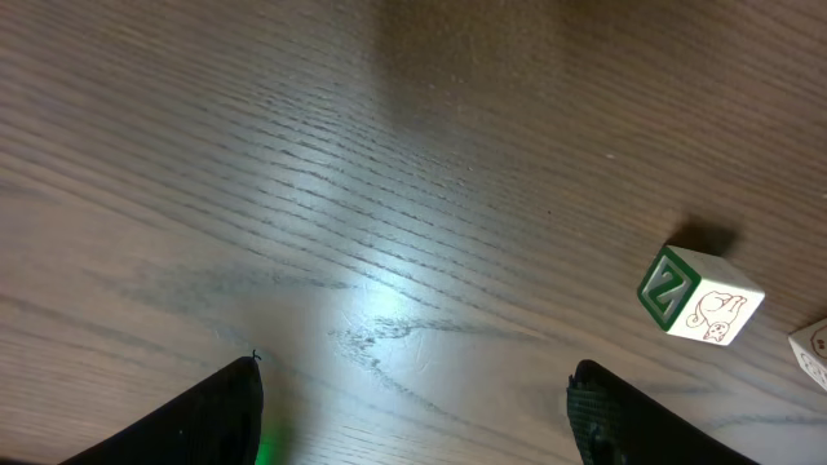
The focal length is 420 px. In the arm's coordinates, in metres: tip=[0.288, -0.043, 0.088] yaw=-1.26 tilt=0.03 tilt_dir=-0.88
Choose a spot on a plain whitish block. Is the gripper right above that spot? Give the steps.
Plain whitish block: at (699, 296)
Going straight down, the gripper lands at: (408, 211)
Gap right in the picture ≈ 0.119 m
Gap up in the picture ≈ -0.024 m
Picture right, in the arm's axes = (cos(yaw), sin(yaw)) = (cos(-1.26), sin(-1.26)) = (0.306, -0.952)
Picture up, in the arm's axes = (-sin(yaw), cos(yaw)) = (0.952, 0.306)
Move = gap right × picture right + gap up × picture up = 0.119 × (0.306, -0.952) + (-0.024) × (0.952, 0.306) = (0.014, -0.121) m
Target = tip + move = (0.288, -0.043) + (0.014, -0.121) = (0.302, -0.164) m
Length of the move = √(0.014² + (-0.121)²) = 0.122 m
Lined up (within 0.02 m)? 0.122 ≥ 0.02, so no
